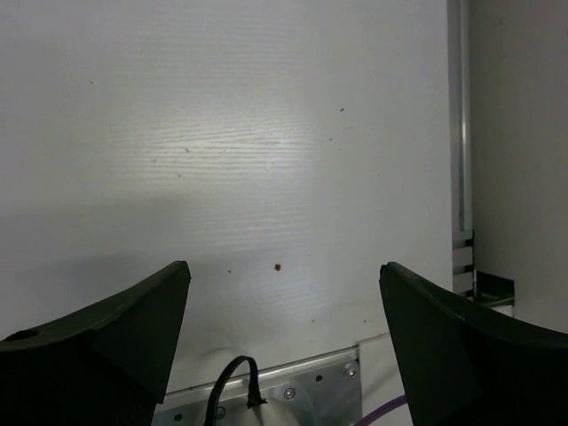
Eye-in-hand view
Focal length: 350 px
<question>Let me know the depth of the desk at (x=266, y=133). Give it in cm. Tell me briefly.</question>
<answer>28.2 cm.</answer>
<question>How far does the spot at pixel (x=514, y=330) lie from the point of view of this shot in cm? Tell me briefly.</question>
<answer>Somewhere near 7.5 cm.</answer>
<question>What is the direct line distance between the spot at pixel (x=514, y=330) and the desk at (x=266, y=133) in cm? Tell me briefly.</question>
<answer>roughly 23.6 cm</answer>
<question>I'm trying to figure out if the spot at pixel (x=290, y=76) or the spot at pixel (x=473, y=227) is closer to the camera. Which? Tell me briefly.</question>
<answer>The spot at pixel (x=290, y=76), it seems.</answer>
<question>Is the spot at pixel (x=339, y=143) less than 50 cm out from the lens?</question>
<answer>yep</answer>
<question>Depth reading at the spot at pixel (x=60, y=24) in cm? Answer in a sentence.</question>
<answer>I'd say 22.9 cm.</answer>
